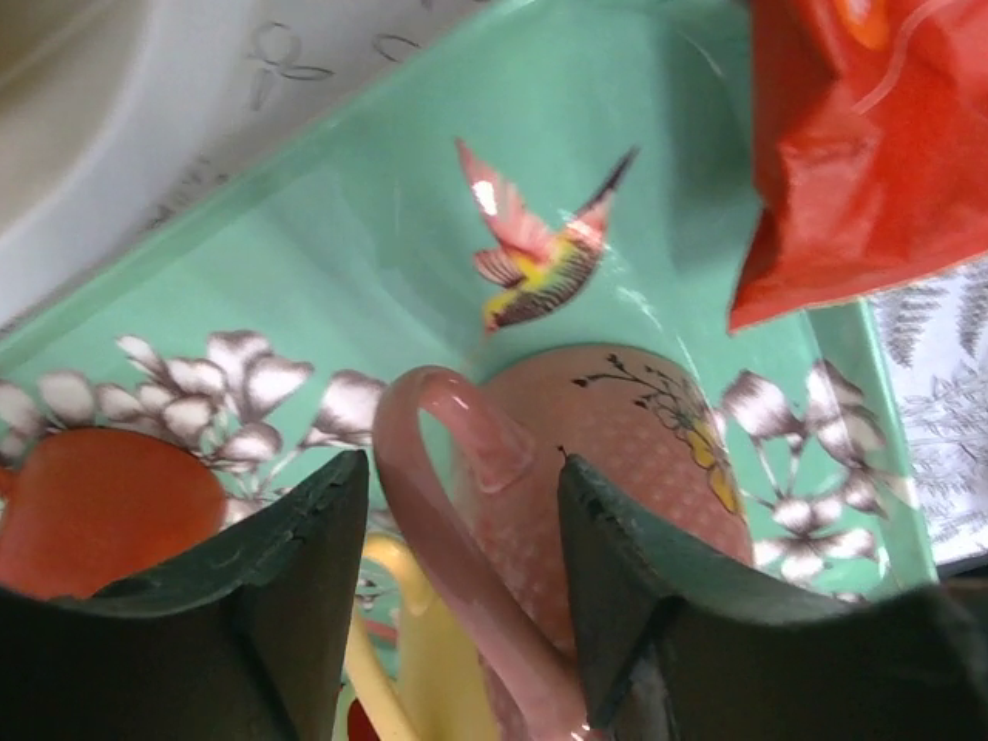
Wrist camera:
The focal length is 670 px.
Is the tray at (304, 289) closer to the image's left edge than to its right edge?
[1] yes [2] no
[1] yes
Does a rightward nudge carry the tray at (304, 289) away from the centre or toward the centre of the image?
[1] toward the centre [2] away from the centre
[1] toward the centre
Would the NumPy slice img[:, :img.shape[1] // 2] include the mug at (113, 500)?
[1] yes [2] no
[1] yes
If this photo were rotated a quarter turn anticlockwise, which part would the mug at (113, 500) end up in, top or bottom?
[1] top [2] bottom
[2] bottom
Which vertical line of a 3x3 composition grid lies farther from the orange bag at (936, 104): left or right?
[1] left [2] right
[1] left
